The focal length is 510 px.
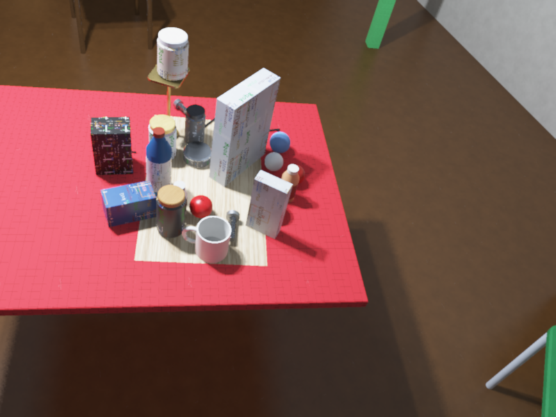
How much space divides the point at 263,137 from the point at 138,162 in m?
0.372

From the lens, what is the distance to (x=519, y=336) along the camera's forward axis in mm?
2174

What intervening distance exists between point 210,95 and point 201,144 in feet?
4.613

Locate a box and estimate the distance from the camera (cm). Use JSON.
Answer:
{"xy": [111, 145], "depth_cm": 137.4}

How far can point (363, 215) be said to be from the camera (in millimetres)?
2476

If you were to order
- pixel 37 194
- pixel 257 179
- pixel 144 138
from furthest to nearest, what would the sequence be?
1. pixel 144 138
2. pixel 37 194
3. pixel 257 179

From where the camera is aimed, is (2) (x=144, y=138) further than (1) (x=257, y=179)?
Yes

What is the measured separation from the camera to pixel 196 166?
1.520 meters

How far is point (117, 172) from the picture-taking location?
1.451m

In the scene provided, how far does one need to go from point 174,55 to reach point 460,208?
179.7 centimetres

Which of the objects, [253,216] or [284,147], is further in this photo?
[284,147]

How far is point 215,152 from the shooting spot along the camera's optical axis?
1427 millimetres

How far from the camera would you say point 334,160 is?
270.0cm

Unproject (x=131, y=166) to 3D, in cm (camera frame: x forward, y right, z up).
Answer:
(144.6, -41.3, 11.8)

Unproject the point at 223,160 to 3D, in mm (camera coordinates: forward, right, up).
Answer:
(1426, -151, 134)

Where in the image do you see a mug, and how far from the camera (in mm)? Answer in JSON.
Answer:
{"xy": [212, 233], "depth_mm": 1360}

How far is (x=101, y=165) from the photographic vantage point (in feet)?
4.657

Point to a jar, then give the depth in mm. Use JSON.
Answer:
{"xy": [170, 210], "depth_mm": 1259}

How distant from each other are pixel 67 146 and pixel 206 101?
1.569 ft

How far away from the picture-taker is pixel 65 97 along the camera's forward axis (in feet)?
5.355
